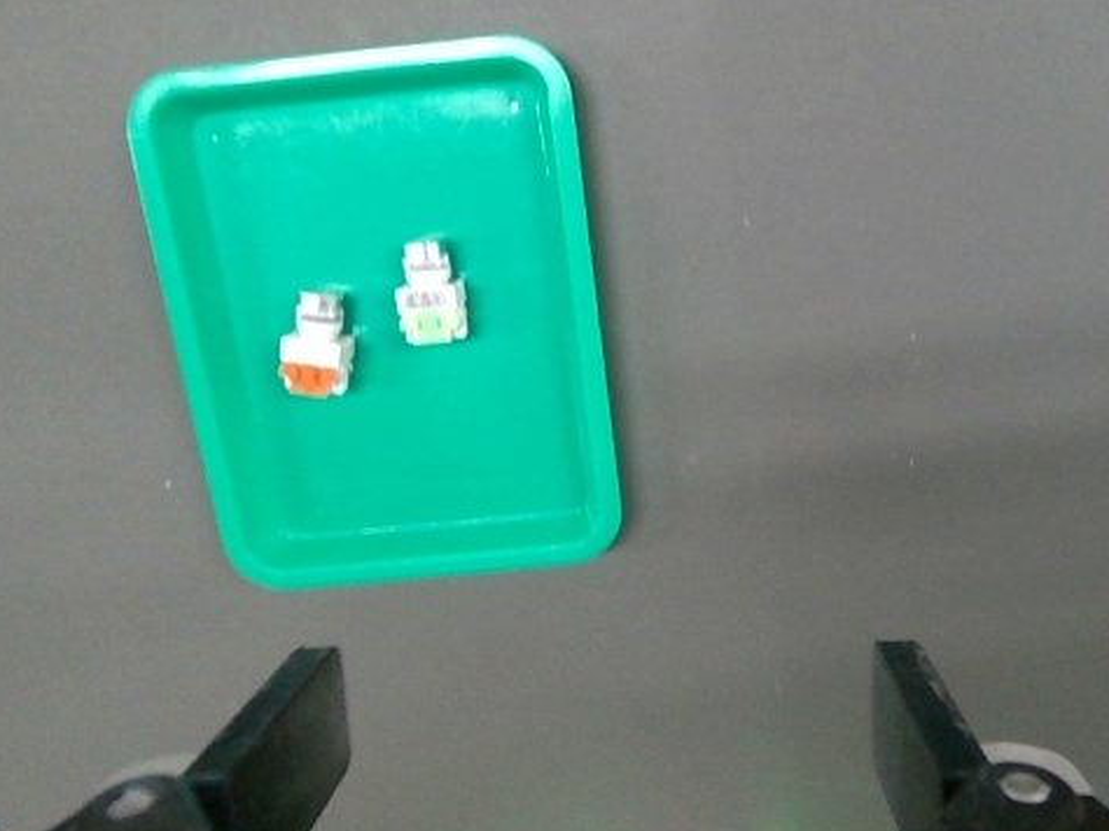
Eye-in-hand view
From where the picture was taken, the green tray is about 60.7 cm away.
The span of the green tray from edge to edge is 26.2 cm.
